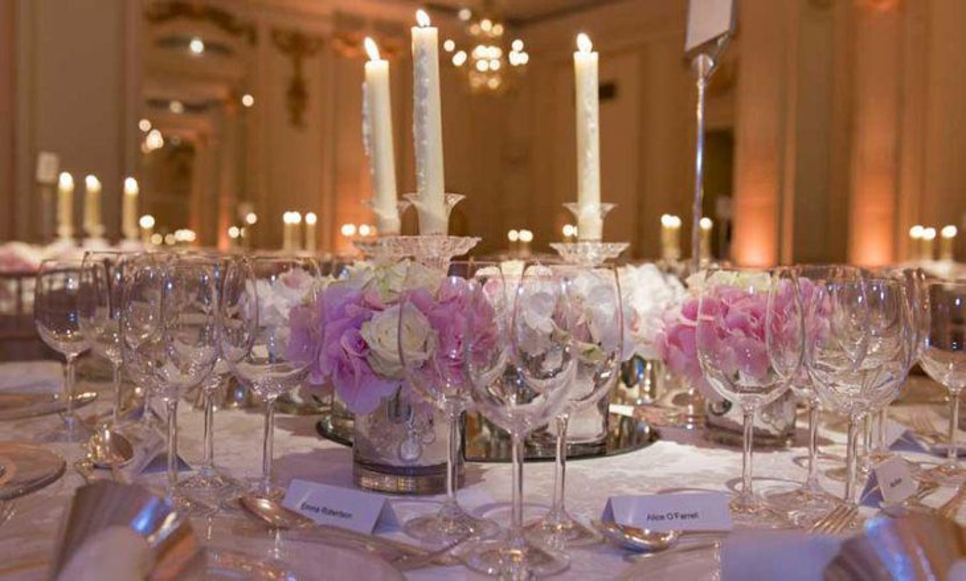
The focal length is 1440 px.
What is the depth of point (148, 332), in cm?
117.9
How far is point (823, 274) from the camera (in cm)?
126.0
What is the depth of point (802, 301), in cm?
121.2
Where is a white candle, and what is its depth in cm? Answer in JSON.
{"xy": [429, 127], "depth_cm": 136.2}
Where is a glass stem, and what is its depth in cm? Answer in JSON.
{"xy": [516, 495], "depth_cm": 105.5}
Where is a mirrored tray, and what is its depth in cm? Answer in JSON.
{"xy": [498, 440], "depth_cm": 142.3}
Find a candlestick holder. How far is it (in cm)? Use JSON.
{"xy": [589, 246], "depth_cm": 150.4}
